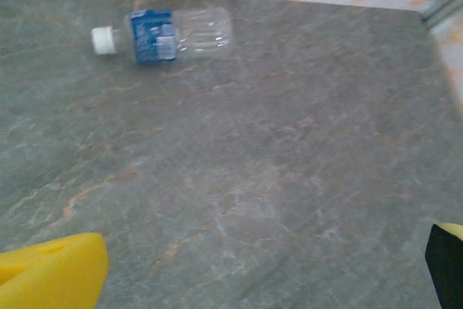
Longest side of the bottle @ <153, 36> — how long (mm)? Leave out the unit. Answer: 161
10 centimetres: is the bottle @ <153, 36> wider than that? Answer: no
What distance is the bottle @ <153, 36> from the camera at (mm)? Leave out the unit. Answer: 369
